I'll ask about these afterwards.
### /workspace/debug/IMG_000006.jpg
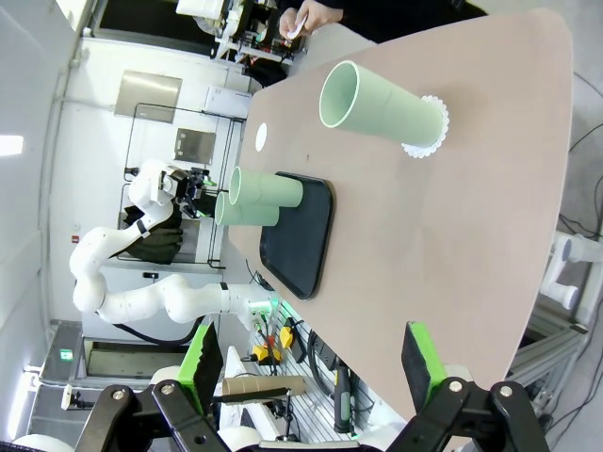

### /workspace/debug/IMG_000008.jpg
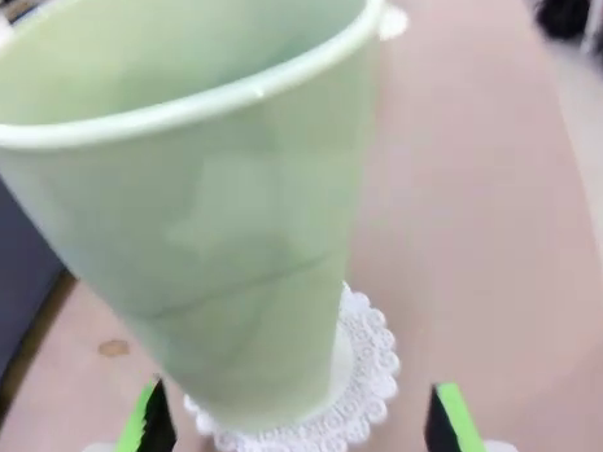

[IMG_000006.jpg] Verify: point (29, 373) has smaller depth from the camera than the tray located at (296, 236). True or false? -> false
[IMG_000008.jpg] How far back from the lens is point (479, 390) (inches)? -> Maybe 7.3 in.
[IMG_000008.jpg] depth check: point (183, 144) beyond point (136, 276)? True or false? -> false
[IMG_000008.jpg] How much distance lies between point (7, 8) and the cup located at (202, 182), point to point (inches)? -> That's roughly 136.4 in.
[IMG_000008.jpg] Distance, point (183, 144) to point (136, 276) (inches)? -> It's about 1.4 in.
